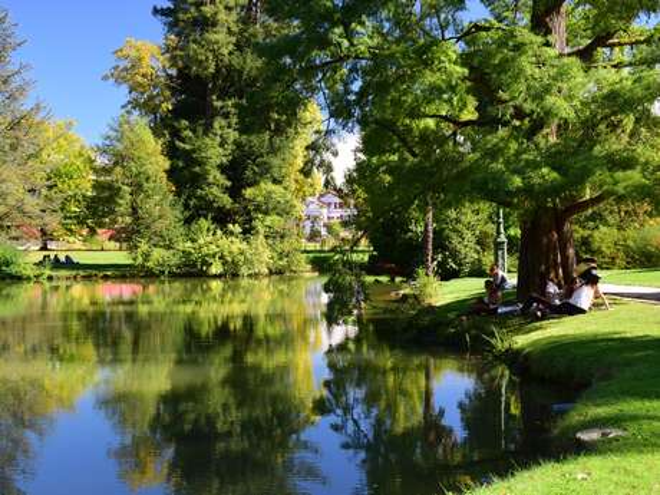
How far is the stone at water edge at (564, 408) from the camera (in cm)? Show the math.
Edges: (550, 407), (574, 405)
True size: about 31.1 cm
Size in pixels = sqrt((574 - 550)^2 + (407 - 405)^2) = 24 px
Focal length: about 770 px
Distance = focal length * true size / size in pixels = 770 * 31.1 / 24 = 997.8 cm
